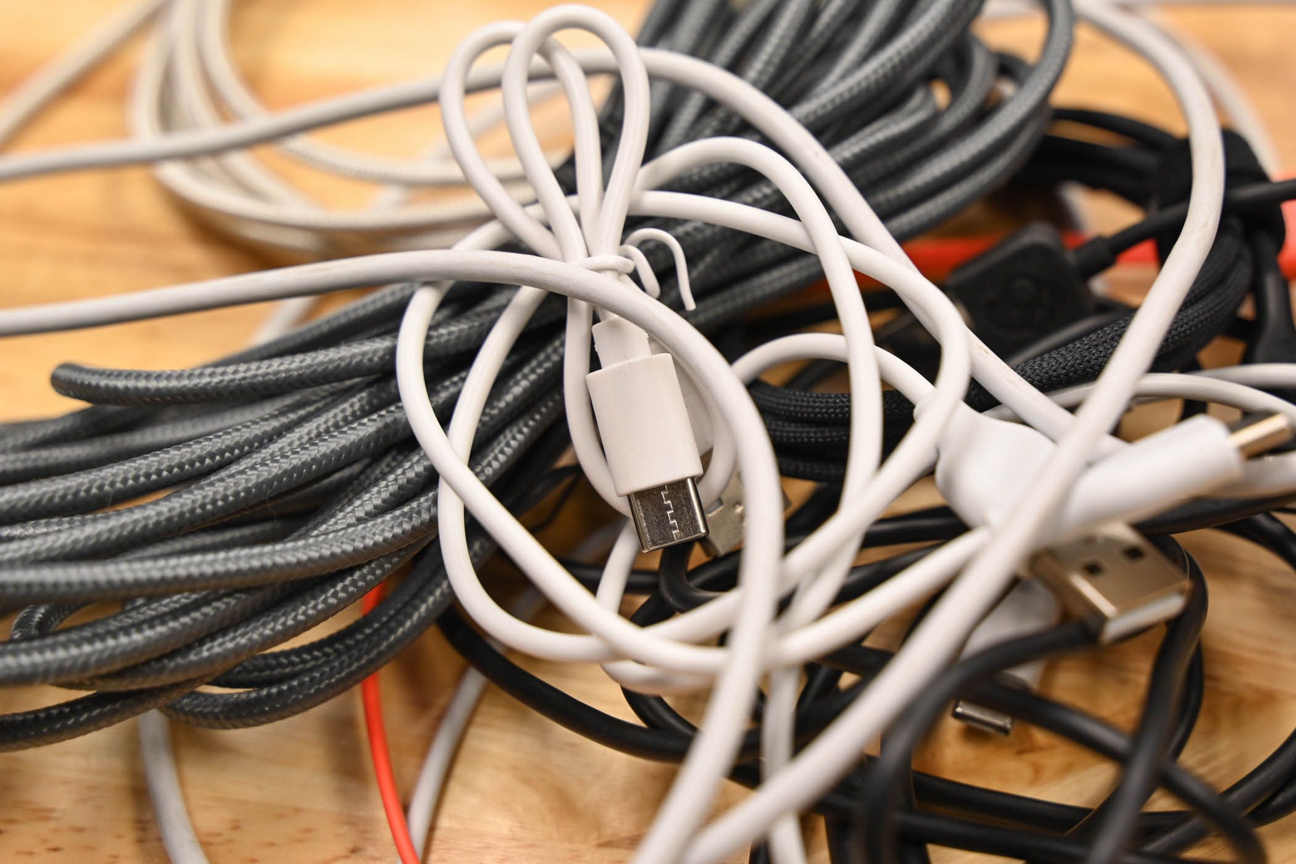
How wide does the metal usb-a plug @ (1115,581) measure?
0.5 inches
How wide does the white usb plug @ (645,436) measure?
0.4 inches
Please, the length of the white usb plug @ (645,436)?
1.1 inches
